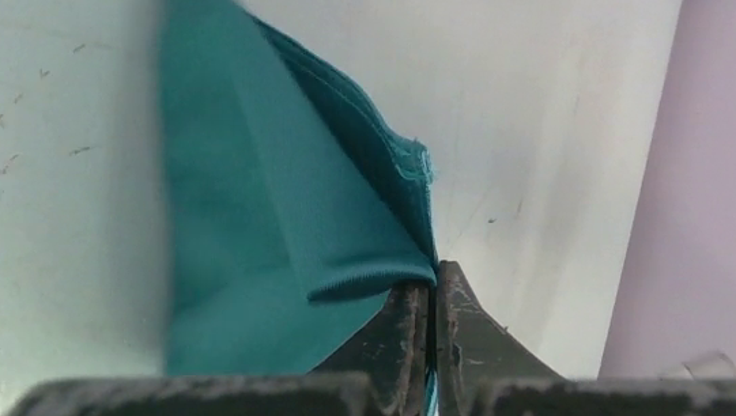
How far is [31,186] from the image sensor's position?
0.29 m

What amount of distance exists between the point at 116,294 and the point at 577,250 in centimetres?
53.9

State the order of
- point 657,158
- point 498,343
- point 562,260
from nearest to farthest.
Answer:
point 498,343 < point 562,260 < point 657,158

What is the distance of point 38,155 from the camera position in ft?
0.94

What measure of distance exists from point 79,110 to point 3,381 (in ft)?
0.43

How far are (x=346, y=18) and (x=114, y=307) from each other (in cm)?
22.2

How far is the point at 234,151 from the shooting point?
11.53 inches

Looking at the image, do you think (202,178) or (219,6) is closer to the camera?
(219,6)

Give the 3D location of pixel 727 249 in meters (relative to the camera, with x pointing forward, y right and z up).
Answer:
(0.748, 0.494, -0.058)

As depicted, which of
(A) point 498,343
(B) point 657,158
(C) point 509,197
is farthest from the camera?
(B) point 657,158

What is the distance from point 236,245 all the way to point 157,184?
59 millimetres

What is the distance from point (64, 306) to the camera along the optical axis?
0.31 metres

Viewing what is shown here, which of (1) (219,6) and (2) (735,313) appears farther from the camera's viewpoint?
(2) (735,313)

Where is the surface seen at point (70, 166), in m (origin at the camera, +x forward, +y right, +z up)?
(0.297, -0.140, 0.020)

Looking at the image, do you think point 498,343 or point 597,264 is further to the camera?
point 597,264

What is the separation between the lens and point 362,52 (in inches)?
15.90

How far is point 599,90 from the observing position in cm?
65.7

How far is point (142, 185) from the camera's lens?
32.2 cm

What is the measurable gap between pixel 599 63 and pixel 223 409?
2.271ft

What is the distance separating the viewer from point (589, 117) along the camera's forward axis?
0.65 metres

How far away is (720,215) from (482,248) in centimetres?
43.3

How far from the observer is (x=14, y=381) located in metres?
0.30

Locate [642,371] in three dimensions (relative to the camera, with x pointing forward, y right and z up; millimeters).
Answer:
(819, 406, -243)
